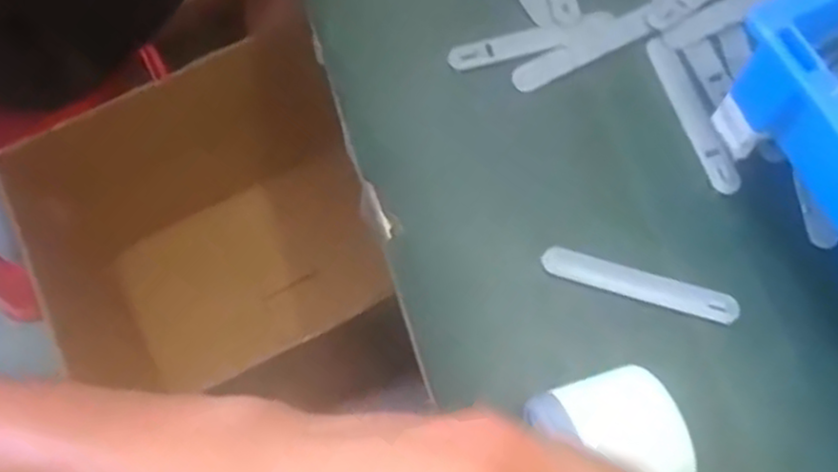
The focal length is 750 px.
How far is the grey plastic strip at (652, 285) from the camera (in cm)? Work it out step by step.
Opposite edges: (540, 257), (739, 314)
Physical span ≈ 10.0 cm
Apparent span = √((739 - 540)² + (314 - 257)²) = 207 px
Distance = focal length × physical span / apparent span = 750 × 10.0 / 207 = 36.2 cm
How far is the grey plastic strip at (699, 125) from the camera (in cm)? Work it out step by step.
Opposite edges: (655, 38), (732, 193)
Physical span ≈ 9.1 cm
Apparent span = √((732 - 655)² + (193 - 38)²) = 173 px
Distance = focal length × physical span / apparent span = 750 × 9.1 / 173 = 39.5 cm
